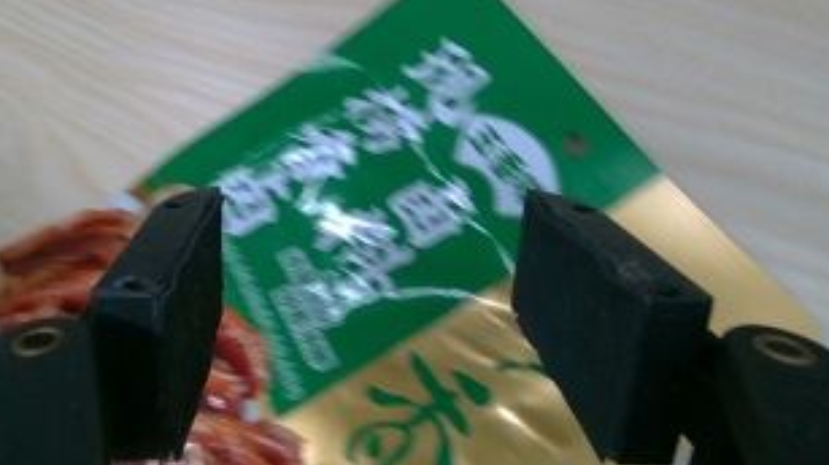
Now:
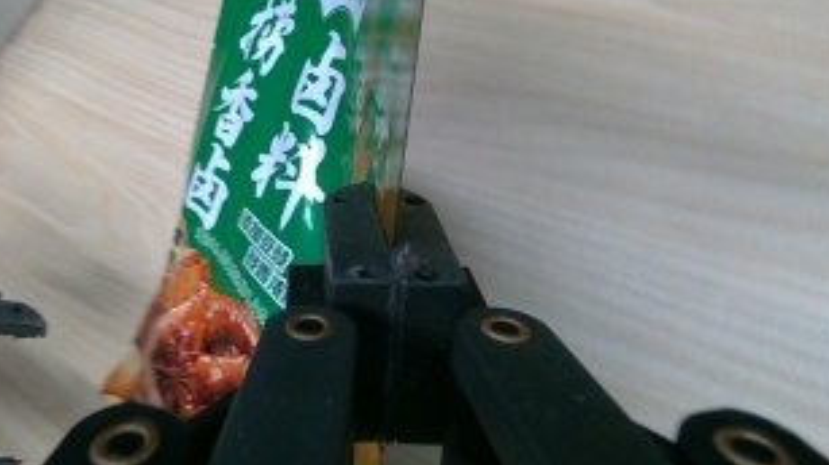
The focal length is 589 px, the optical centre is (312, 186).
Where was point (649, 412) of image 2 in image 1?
hidden
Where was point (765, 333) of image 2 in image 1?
hidden
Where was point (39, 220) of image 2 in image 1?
out of view
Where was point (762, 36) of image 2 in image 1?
out of view
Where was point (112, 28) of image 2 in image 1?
out of view
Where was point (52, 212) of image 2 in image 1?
out of view
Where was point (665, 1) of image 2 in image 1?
out of view
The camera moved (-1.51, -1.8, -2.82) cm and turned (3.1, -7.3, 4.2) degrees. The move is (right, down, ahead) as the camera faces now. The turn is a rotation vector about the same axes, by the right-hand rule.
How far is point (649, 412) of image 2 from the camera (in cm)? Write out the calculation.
In image 1: hidden, so can't triangulate
Depth by eye ≈ 18.6 cm
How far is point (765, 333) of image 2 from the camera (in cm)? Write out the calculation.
In image 1: hidden, so can't triangulate
Depth by eye ≈ 18.5 cm
